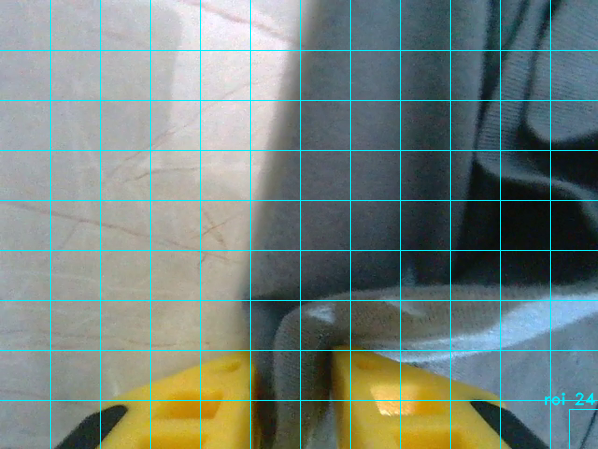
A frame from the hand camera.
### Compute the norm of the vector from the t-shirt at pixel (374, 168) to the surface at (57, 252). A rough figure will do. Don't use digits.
six centimetres

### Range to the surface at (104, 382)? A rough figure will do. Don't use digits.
seven centimetres

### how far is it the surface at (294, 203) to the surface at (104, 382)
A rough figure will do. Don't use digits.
five centimetres

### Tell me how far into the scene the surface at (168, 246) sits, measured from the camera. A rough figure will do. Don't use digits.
seven centimetres

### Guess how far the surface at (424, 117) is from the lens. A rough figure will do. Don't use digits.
eight centimetres

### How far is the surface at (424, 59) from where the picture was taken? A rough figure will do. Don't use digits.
eight centimetres

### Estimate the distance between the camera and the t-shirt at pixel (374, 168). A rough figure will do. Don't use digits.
eight centimetres

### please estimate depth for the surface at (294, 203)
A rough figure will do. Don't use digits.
eight centimetres

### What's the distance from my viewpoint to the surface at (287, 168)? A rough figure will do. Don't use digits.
seven centimetres

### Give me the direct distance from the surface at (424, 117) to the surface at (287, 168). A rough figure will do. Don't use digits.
three centimetres

